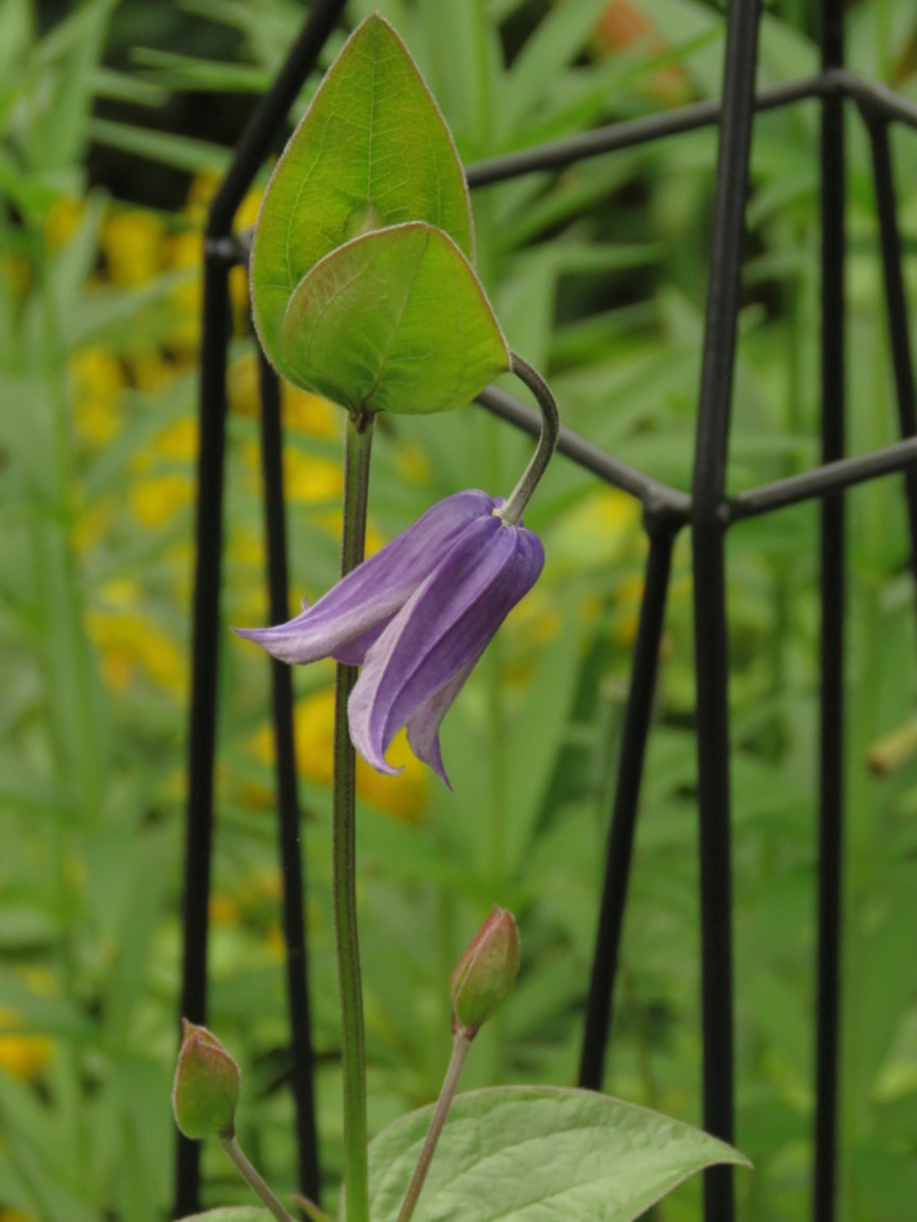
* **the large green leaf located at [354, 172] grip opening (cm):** 4
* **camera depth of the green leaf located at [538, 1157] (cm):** 48
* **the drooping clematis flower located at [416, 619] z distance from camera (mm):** 435
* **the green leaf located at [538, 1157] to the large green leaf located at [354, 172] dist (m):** 0.19
